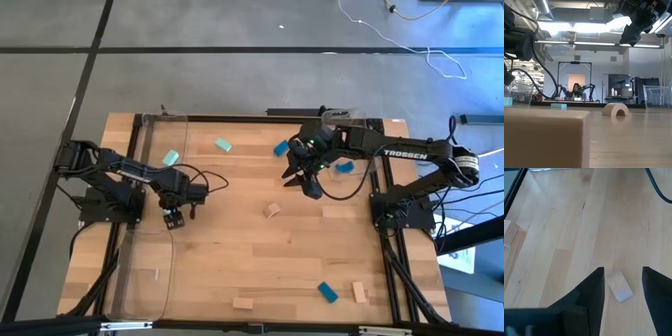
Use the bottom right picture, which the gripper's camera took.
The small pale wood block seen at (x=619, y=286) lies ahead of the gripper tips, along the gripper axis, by 5.5 inches.
